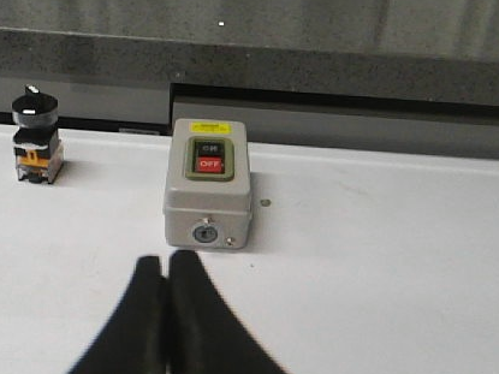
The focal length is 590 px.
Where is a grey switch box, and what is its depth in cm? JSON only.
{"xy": [207, 199], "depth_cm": 38.7}
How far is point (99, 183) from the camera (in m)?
0.477
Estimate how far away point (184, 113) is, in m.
0.542
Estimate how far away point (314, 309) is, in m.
0.365
